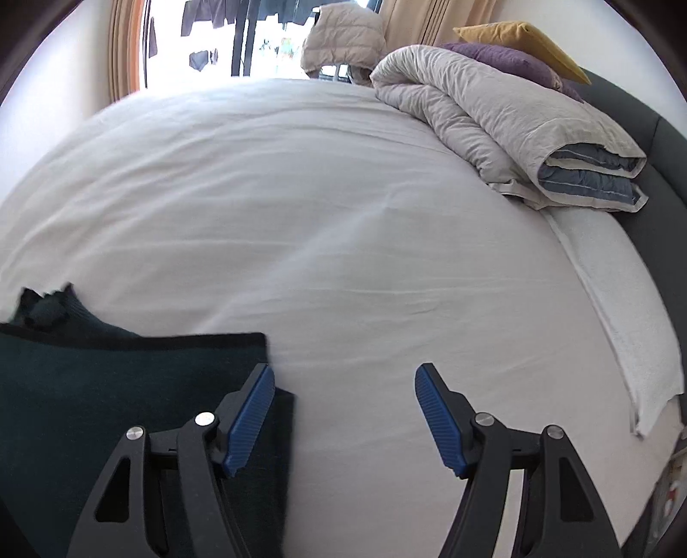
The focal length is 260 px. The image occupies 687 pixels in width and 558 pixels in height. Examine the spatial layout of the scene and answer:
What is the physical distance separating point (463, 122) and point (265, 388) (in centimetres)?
75.2

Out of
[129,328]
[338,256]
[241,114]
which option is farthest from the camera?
[241,114]

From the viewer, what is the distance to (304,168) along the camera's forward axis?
347 mm

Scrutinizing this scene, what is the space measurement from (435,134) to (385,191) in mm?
499

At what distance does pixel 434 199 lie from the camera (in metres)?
0.38

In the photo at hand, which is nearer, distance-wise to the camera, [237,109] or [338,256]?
[338,256]

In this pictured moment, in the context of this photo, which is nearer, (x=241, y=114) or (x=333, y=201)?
(x=333, y=201)

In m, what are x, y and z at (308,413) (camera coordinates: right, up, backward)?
(-0.026, -0.081, -0.173)

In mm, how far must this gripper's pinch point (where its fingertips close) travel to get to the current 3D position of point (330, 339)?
82

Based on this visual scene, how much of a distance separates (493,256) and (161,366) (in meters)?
0.40

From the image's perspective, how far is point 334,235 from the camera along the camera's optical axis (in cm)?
28.0

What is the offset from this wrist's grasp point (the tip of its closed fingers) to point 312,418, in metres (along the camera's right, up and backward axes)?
(-0.024, -0.048, -0.042)

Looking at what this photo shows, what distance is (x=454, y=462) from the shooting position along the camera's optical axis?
0.06m

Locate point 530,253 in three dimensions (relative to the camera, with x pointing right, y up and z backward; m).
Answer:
(0.326, 0.077, -0.375)

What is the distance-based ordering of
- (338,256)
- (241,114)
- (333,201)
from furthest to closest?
1. (241,114)
2. (333,201)
3. (338,256)

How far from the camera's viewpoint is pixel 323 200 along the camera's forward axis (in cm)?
31.0

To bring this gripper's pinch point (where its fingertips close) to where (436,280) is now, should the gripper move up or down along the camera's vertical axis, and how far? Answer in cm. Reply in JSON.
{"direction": "up", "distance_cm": 5.5}

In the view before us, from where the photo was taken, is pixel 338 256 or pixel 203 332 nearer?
pixel 203 332

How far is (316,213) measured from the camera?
29.3 cm

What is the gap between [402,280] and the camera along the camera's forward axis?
264 mm

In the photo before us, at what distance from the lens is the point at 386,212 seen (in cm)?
32.5

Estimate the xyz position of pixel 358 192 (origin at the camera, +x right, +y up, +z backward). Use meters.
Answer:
(0.019, 0.144, -0.339)

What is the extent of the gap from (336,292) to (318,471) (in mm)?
150

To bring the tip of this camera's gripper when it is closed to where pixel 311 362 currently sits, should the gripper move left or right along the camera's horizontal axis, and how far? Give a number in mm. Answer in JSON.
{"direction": "left", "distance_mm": 26}

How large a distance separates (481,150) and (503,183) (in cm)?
10.0

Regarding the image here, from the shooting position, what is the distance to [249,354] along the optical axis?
18.0 centimetres

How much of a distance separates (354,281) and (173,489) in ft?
0.75
